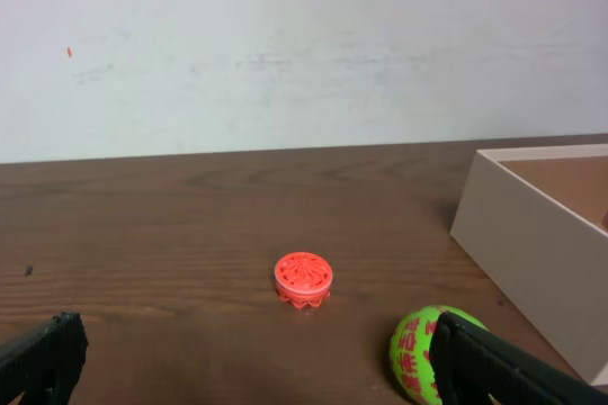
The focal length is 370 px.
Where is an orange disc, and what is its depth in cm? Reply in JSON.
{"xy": [302, 270], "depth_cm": 33.2}
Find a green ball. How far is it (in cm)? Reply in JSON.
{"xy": [412, 332], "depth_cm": 23.4}
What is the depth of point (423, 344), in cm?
22.3
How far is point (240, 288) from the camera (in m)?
0.347
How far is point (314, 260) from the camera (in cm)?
34.3
